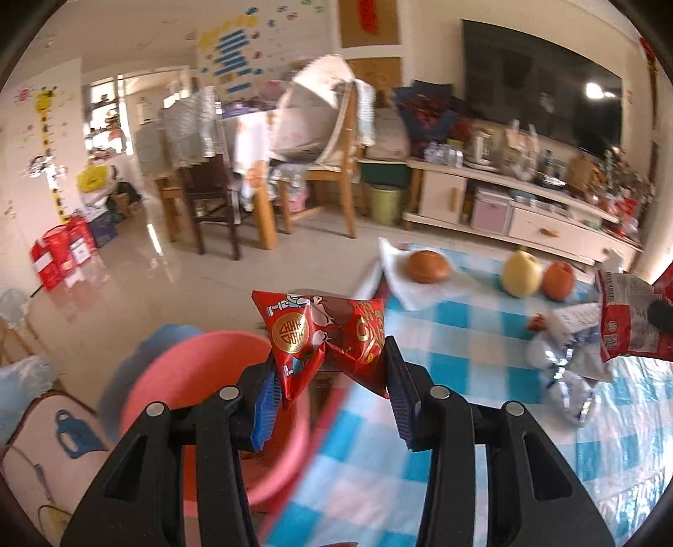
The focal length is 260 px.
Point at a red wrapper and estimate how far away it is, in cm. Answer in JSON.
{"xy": [311, 329], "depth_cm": 10.5}
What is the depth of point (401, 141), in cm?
139.8
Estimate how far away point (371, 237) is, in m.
1.528
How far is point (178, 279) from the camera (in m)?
1.303
